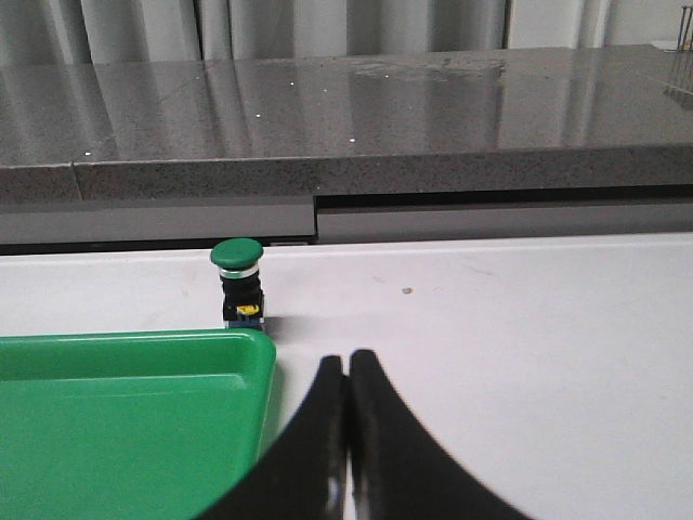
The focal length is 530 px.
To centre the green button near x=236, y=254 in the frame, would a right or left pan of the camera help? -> left
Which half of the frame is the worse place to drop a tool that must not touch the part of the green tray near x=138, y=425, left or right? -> left
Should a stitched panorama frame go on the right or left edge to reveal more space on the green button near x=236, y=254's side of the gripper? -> left
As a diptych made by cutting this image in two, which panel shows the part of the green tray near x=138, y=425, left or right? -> left
